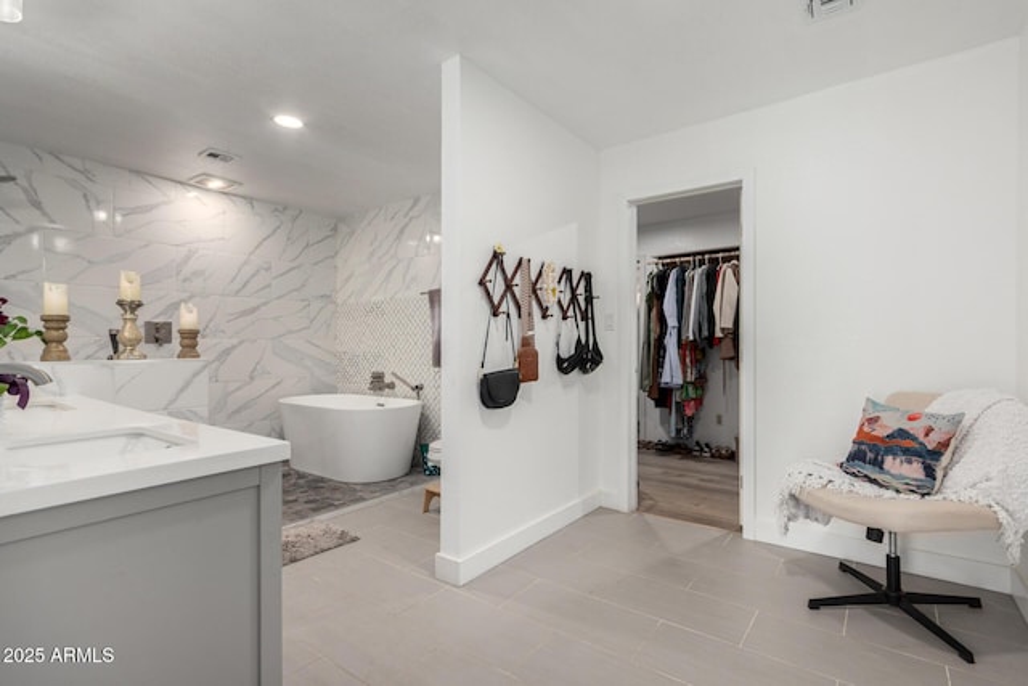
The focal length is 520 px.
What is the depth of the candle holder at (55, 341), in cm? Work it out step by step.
Edges: (55, 314), (55, 361)
True size ≈ 21.3 cm
Size in pixels = 361 - 314 = 47 px
Distance = focal length × true size / size in pixels = 520 × 21.3 / 47 = 235.7 cm
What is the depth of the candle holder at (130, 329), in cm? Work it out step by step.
Edges: (130, 299), (130, 359)
True size ≈ 31.3 cm
Size in pixels = 359 - 299 = 60 px
Distance = focal length × true size / size in pixels = 520 × 31.3 / 60 = 271.3 cm
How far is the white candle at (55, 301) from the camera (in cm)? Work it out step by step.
Edges: (55, 282), (55, 315)
True size ≈ 14.8 cm
Size in pixels = 315 - 282 = 33 px
Distance = focal length × true size / size in pixels = 520 × 14.8 / 33 = 233.2 cm
